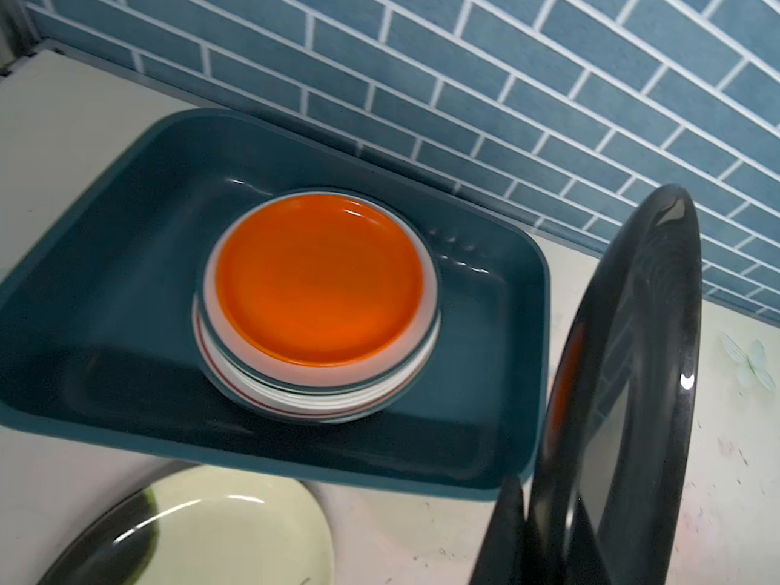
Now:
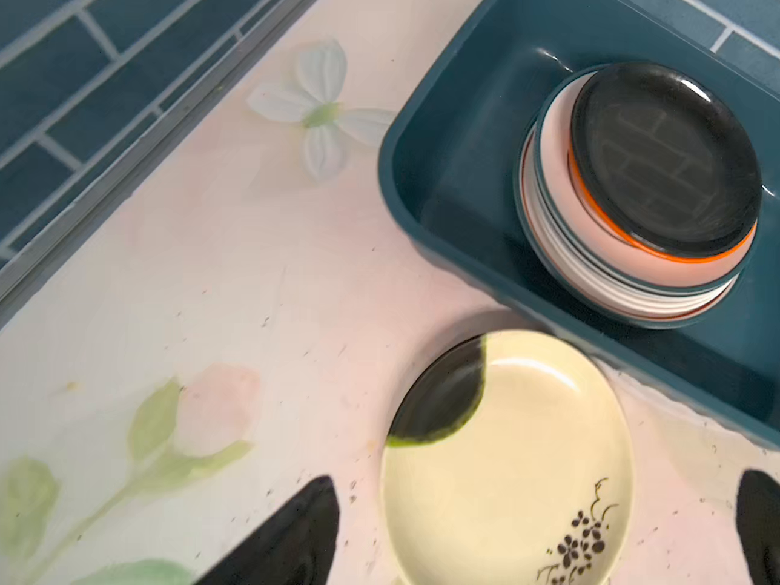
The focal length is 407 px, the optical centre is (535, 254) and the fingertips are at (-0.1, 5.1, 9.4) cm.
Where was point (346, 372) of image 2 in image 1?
out of view
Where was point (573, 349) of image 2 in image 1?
[257, 471]
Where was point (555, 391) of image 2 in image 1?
[248, 515]
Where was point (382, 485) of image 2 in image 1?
out of view
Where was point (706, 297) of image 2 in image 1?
[397, 378]
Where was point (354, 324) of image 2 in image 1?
out of view
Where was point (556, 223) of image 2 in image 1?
[226, 354]
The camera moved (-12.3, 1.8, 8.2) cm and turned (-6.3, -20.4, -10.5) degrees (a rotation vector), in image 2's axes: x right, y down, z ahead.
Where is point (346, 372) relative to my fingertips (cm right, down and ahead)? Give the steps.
Match in image 1: out of view, so can't triangulate
Depth by eye ≈ 24.9 cm
Right of the camera ≈ -11.6 cm
Down from the camera ≈ 6.6 cm
From the fingertips = (right, down, depth) - fingertips = (-11.6, 6.6, 24.9) - (-0.1, 5.1, 9.4) = (-11.5, 1.5, 15.5) cm
Between the fingers? no
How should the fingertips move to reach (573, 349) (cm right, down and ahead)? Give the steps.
Match in image 1: (257, 471)
Lens distortion: small
Without the rotation = (257, 471) rotated by (6.3, 20.4, 10.5) degrees = (417, 357)
Shift in x = 417 - 573 = -156 px
Pixels from centre = 417 - 535 = -118 px
Depth = (focal length × move right - pixels from centre × move ahead) / shift = (407 × (-12.3) - (-118) × 8.2) / (-156) = (-5006.1 - (-967.6)) / (-156) = -4038.5 / (-156) = 25.9 cm
Right of the camera ≈ 2.4 cm
Down from the camera ≈ 5.6 cm
From the fingertips = (right, down, depth) - fingertips = (2.4, 5.6, 25.9) - (-0.1, 5.1, 9.4) = (2.5, 0.5, 16.5) cm
Between the fingers? no
